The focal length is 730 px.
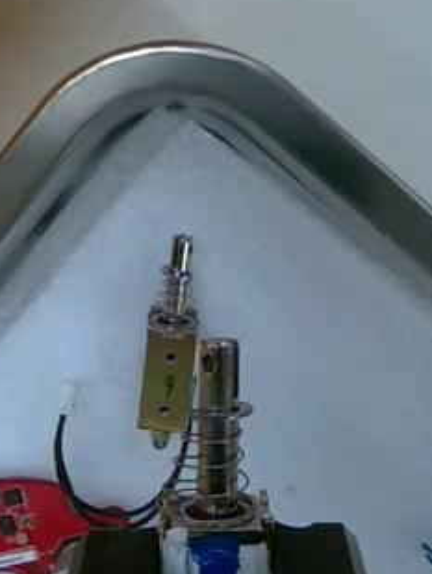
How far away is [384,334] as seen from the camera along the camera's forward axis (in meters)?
0.209

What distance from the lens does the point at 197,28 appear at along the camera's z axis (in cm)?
18.1

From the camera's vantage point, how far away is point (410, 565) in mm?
237

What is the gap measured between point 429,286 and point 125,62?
10.6cm

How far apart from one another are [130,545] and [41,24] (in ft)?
0.431

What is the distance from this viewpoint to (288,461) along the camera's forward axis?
0.728 feet

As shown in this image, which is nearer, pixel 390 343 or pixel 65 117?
pixel 65 117

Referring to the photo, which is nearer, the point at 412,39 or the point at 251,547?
the point at 251,547

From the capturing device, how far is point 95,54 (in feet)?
0.598

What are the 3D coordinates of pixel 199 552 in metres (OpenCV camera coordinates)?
(-0.002, 0.034, 0.097)

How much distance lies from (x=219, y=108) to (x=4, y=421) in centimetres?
11.3

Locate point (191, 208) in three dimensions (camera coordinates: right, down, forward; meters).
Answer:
(-0.006, -0.021, 0.193)

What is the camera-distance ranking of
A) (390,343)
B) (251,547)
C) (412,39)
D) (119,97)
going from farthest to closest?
(390,343)
(412,39)
(119,97)
(251,547)

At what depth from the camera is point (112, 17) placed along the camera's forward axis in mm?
179

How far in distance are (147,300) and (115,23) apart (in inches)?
2.93

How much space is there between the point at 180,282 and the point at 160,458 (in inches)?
2.22

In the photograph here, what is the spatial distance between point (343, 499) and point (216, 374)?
0.138 metres

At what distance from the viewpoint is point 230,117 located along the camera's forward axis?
0.164 meters

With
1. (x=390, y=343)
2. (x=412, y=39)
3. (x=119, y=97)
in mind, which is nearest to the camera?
(x=119, y=97)

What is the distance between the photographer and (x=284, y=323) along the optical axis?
20.6 centimetres

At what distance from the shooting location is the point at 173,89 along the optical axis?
0.516ft

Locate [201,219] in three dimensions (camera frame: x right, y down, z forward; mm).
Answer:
(-4, -18, 195)

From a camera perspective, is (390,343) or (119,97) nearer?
(119,97)
